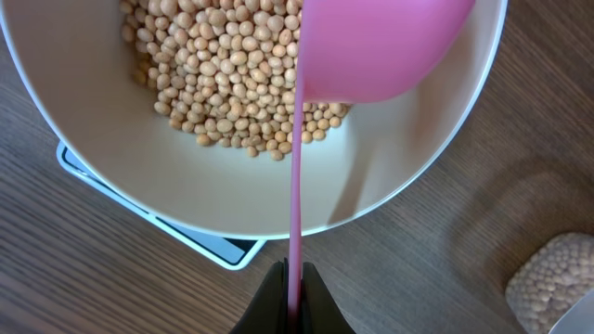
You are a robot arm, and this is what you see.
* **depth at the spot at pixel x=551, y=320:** 20.4 cm.
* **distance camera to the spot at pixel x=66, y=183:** 22.1 cm.
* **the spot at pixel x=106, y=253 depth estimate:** 23.5 cm.
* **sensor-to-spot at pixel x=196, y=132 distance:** 16.4 cm.
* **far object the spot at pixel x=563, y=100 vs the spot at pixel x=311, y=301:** The spot at pixel x=563, y=100.
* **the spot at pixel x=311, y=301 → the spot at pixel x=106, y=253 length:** 23.0 cm.
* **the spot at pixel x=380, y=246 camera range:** 23.5 cm.
